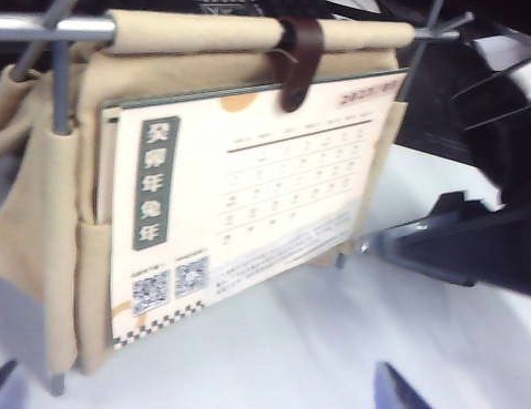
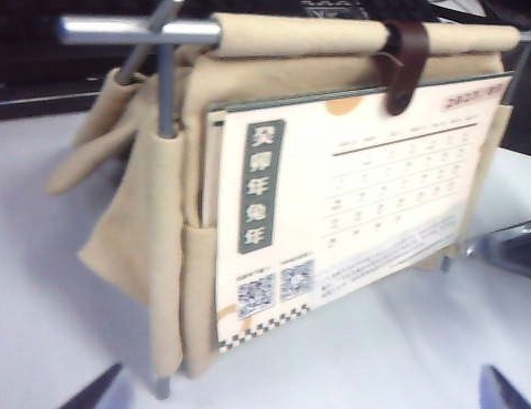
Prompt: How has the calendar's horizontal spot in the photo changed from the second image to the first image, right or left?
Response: left

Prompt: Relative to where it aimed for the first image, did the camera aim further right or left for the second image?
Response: left

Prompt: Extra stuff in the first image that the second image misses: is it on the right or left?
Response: right

